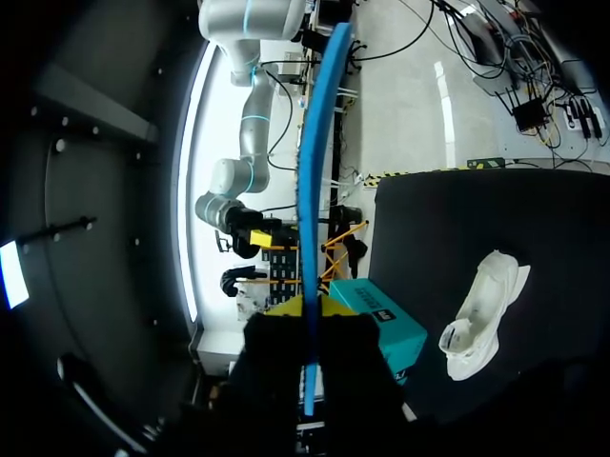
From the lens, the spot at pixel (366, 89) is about 7.2ft away.
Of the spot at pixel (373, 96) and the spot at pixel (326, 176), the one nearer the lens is the spot at pixel (373, 96).
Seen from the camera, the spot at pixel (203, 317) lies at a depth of 10.2ft.
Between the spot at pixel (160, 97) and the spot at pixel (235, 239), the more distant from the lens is the spot at pixel (160, 97).
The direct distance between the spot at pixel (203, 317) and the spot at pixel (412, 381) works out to 12.3ft.
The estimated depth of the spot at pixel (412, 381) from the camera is 1.3ft.
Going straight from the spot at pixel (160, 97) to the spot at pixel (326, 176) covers 10.8ft.
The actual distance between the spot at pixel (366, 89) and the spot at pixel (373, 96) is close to 0.9ft.
